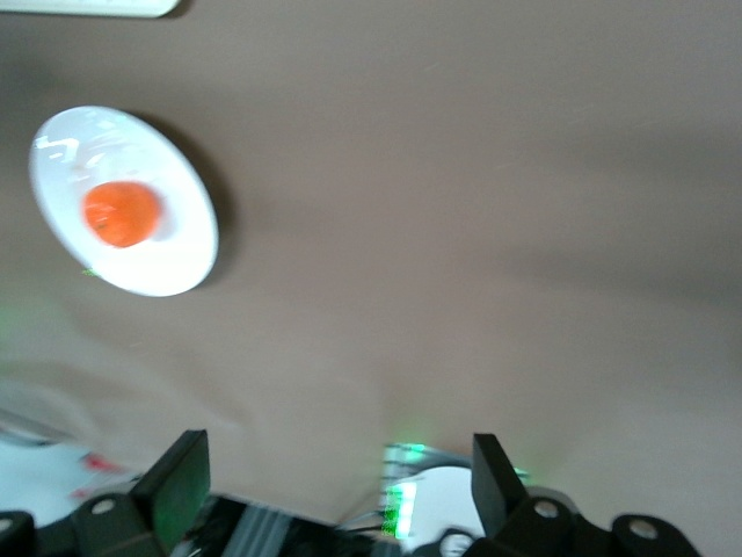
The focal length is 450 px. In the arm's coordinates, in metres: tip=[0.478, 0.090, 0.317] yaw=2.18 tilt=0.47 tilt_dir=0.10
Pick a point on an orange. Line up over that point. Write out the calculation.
Orange: pixel (122, 211)
Spot straight below the gripper: (436, 182)
Error right in the image ≈ -0.330 m
Error up in the image ≈ -0.039 m
Image right, in the arm's axes = (cos(yaw), sin(yaw)) = (cos(2.18), sin(2.18)) = (-0.572, 0.820)
Image up, in the arm's axes = (-sin(yaw), cos(yaw)) = (-0.820, -0.572)
Move = error right × image right + error up × image up = -0.330 × (-0.572, 0.820) + (-0.039) × (-0.820, -0.572) = (0.221, -0.248) m
Goal = tip + move = (0.478, 0.090) + (0.221, -0.248) = (0.699, -0.158) m
Length of the move = √(0.221² + (-0.248)²) = 0.332 m
Already lined up (within 0.02 m)? 0.332 ≥ 0.02, so no
